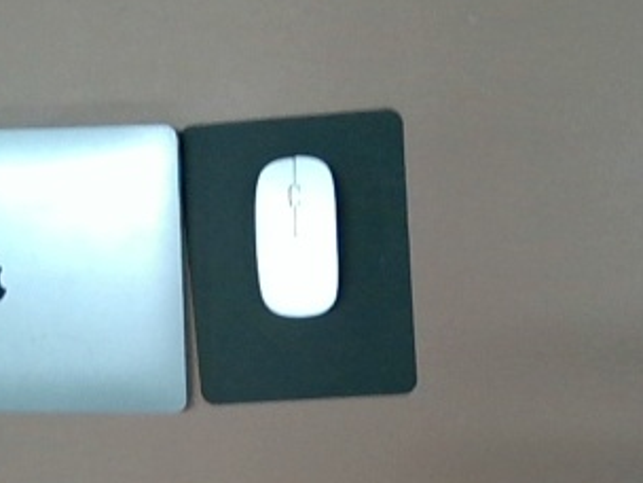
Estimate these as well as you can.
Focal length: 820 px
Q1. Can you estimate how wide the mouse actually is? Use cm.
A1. Roughly 6.0 centimetres.

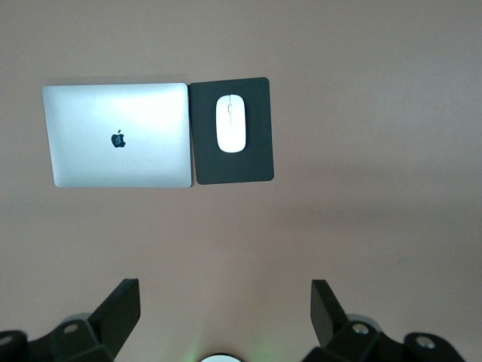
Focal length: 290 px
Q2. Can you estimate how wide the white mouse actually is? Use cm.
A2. Roughly 5.9 centimetres.

